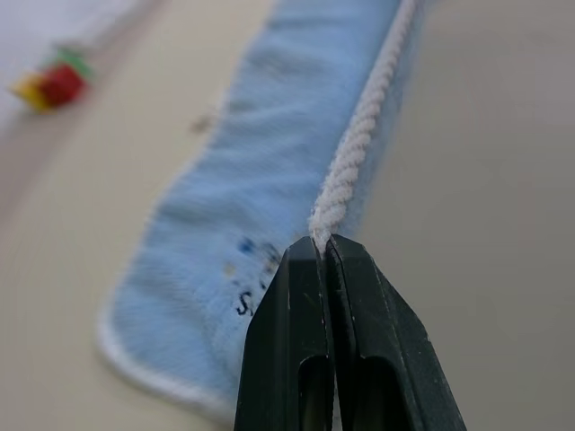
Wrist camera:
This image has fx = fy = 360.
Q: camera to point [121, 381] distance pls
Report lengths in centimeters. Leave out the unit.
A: 18.1
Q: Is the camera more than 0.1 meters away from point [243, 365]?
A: No.
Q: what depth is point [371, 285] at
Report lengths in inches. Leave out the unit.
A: 2.7
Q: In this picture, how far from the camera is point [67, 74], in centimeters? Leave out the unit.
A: 46.7
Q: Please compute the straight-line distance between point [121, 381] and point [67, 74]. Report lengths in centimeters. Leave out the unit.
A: 45.0
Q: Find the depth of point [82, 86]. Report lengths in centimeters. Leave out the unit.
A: 46.8
